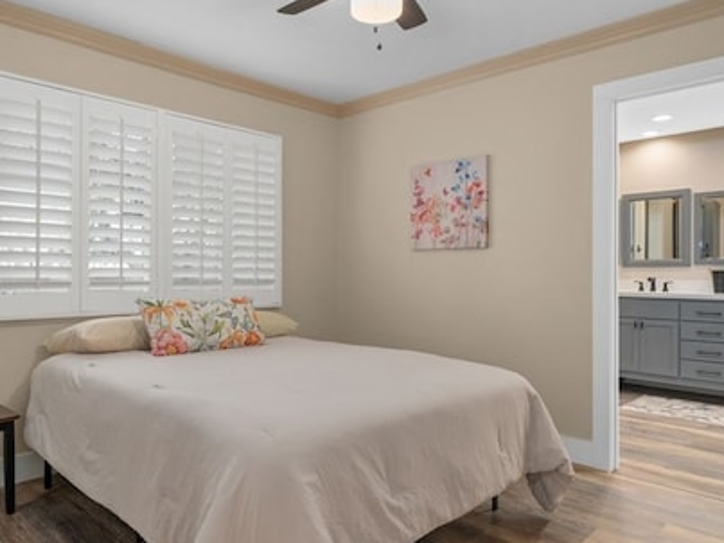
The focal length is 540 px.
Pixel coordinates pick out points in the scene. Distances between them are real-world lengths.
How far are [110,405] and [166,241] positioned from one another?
5.17 feet

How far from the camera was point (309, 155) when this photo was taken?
452cm

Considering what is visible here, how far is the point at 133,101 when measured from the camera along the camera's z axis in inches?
132

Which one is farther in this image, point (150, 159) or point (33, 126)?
point (150, 159)

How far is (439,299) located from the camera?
13.3ft

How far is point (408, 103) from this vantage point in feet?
13.9

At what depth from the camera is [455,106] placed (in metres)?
3.94

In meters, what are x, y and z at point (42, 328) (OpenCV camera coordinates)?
(-1.82, 0.32, 2.94)

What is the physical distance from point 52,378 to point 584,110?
3.35 meters

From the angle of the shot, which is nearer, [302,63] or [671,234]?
[302,63]

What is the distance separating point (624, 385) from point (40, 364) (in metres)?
5.22

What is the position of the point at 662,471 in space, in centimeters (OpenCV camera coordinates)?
(173, 116, 323)

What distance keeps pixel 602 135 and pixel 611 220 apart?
1.66 ft

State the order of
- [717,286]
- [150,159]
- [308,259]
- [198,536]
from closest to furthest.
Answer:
[198,536] → [150,159] → [308,259] → [717,286]

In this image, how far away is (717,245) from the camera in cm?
548

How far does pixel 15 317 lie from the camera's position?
111 inches

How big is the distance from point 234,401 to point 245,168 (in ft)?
8.19

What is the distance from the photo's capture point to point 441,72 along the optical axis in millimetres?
3928

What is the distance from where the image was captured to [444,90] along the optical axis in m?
4.00

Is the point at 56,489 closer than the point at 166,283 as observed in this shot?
Yes

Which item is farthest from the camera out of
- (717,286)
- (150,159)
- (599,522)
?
(717,286)

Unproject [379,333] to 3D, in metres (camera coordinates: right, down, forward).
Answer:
(0.13, 0.51, 4.41)

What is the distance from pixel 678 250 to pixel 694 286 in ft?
1.28
